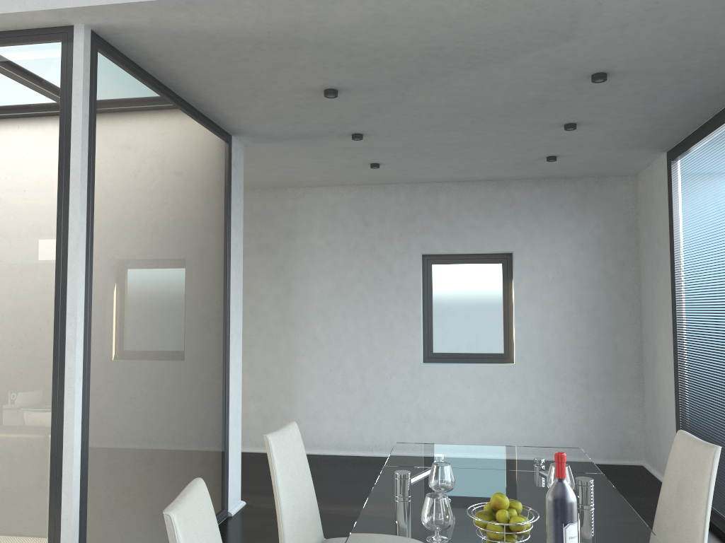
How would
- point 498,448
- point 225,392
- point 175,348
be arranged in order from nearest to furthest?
point 498,448
point 175,348
point 225,392

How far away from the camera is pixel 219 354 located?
4.28m

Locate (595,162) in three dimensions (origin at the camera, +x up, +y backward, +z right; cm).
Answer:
(94, -543, 202)

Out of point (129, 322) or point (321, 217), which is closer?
point (129, 322)

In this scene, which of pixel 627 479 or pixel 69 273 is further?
pixel 627 479

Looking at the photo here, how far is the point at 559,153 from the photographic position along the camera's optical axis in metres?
5.11

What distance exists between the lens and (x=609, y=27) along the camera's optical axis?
2821 mm

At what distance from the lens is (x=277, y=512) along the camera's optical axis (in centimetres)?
232

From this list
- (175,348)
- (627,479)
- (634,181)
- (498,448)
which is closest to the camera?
(498,448)

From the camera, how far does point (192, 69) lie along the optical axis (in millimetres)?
3299

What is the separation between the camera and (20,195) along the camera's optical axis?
9.11 feet

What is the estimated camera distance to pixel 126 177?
10.2 ft

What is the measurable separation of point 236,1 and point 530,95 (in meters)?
1.90

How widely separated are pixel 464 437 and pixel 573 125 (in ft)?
10.5

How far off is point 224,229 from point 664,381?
376cm

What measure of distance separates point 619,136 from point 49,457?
13.6 feet

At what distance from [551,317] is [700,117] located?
2394 mm

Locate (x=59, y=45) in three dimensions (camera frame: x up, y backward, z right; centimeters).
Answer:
(101, -279, -135)

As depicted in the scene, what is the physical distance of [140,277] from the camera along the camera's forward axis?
324cm

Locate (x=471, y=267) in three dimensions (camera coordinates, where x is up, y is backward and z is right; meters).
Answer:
(0.04, -6.36, 1.10)

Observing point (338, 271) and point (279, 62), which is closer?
point (279, 62)

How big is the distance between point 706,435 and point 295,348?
3.69m

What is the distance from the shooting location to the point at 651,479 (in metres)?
5.28
